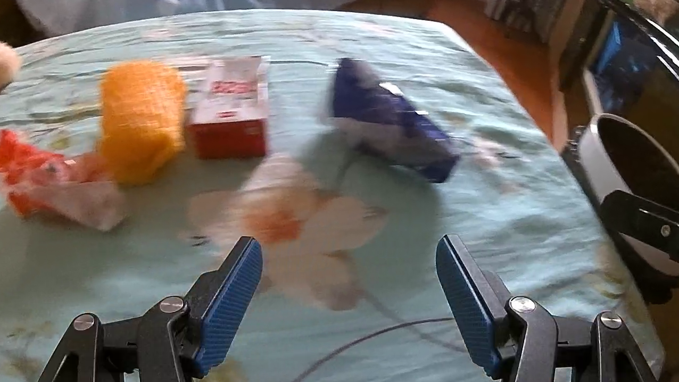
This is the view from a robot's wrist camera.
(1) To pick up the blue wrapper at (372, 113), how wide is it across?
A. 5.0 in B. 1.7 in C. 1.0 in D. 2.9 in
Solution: B
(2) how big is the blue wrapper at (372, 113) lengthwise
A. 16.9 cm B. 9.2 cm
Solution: B
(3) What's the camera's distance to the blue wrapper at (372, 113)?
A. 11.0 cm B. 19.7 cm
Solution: B
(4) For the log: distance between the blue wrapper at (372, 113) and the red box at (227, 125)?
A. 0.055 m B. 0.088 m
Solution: B
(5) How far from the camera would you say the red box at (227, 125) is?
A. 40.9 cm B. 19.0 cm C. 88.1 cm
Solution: B
